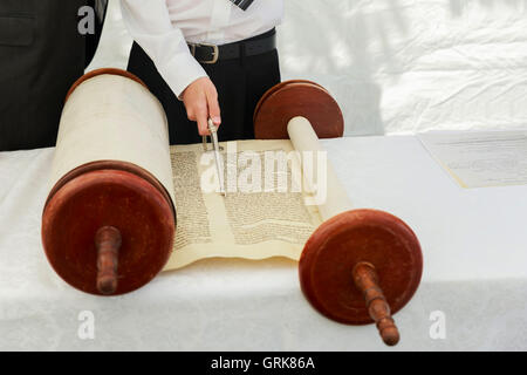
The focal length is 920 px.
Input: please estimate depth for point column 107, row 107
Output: Approximately 1944 millimeters
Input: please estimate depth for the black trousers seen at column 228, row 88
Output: Approximately 2430 millimeters
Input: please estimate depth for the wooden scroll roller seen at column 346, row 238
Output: Approximately 1669 millimeters
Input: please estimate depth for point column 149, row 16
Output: Approximately 2155 millimeters
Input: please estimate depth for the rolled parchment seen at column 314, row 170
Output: Approximately 2026 millimeters
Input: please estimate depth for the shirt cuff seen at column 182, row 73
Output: Approximately 2090 millimeters
